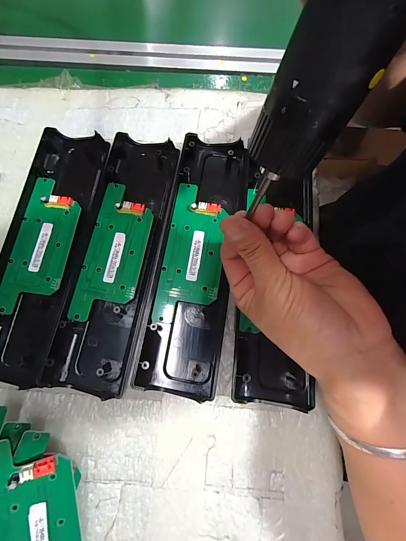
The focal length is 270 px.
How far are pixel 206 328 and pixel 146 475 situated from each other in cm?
12.4

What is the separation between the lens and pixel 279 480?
0.224 metres

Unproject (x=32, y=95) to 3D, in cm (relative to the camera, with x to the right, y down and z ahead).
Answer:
(-20.4, -21.0, 30.2)

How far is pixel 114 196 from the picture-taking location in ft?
0.874

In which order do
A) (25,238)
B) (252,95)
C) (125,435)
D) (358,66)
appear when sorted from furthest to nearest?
(252,95), (25,238), (125,435), (358,66)

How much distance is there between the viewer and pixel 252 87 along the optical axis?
32.7 centimetres

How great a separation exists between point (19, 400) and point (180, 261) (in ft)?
0.601

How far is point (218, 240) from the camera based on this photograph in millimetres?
259

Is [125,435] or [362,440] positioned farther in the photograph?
[125,435]

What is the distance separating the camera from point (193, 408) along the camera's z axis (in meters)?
0.234

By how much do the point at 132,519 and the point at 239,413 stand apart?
113mm

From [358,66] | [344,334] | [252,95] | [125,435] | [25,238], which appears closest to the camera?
[358,66]

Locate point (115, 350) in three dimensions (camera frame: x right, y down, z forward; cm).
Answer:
(-7.8, 7.0, 23.9)

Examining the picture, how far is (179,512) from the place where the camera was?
216 mm

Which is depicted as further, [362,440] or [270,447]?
[270,447]

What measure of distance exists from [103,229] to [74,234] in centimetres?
2.9

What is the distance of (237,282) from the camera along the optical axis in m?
0.197

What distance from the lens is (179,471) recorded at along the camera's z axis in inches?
8.77

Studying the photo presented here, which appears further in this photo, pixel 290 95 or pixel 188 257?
pixel 188 257

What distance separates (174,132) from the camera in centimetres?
29.7

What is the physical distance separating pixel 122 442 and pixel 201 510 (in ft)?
0.257

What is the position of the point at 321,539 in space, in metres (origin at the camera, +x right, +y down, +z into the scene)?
(0.087, 0.199, 0.218)

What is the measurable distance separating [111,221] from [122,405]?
16.5cm
